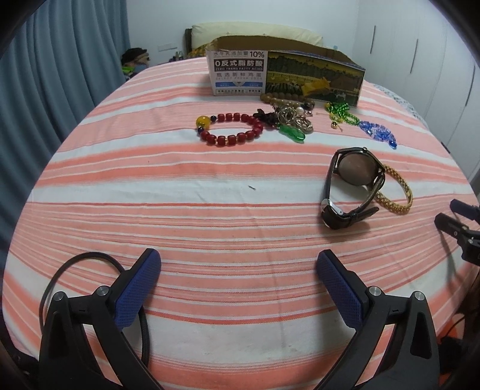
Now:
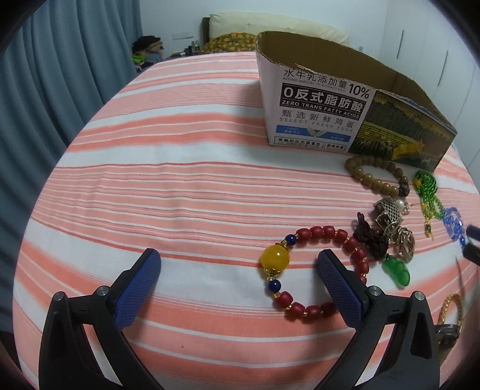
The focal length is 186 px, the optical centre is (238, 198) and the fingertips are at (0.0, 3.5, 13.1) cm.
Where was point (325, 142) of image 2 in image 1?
[246, 88]
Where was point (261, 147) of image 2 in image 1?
[208, 96]
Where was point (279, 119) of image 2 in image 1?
[216, 79]
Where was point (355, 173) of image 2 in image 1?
[265, 99]
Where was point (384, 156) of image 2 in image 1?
[294, 93]
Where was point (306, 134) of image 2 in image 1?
[233, 85]
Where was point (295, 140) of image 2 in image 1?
[228, 90]
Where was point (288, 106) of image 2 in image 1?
[219, 71]
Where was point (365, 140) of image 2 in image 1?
[274, 83]
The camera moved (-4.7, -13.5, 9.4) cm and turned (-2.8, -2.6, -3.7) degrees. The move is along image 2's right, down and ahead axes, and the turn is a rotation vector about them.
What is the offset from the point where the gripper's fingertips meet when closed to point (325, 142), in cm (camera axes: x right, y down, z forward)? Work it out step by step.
In image 1: (246, 88)
Lens distortion: too large to triangulate
Depth ≈ 16.1 cm
Right of the camera ≈ 8.5 cm
Down from the camera ≈ -5.5 cm
Offset = (right, down, depth) - fingertips = (8.5, -5.5, 16.1) - (0.0, 3.5, 13.1) = (8.5, -9.0, 3.0) cm
Is that point where the fingertips would close? no
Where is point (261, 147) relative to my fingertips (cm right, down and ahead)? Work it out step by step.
In image 1: (208, 96)
Lens distortion: too large to triangulate
Depth ≈ 16.9 cm
Right of the camera ≈ 2.2 cm
Down from the camera ≈ -4.8 cm
Offset = (right, down, depth) - fingertips = (2.2, -4.8, 16.9) - (0.0, 3.5, 13.1) = (2.2, -8.3, 3.8) cm
Is that point where the fingertips would close? no
